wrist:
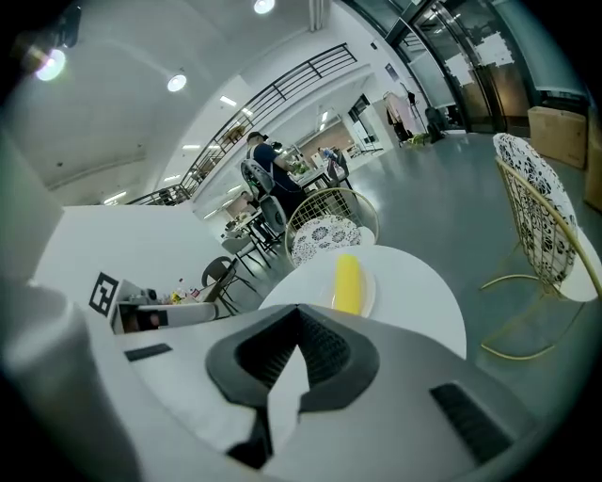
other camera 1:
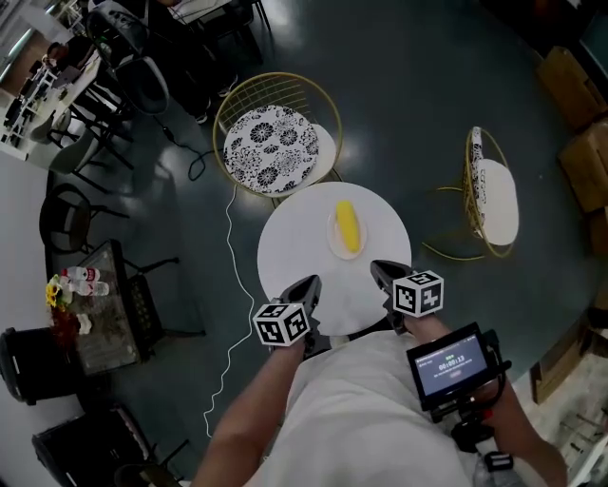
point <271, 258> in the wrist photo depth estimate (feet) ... 9
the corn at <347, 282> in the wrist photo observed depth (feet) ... 1
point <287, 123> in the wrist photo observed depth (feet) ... 12
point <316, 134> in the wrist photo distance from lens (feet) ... 16
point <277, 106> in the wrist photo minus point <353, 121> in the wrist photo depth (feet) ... -5
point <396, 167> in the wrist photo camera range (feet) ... 8
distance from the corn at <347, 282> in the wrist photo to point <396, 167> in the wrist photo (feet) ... 11
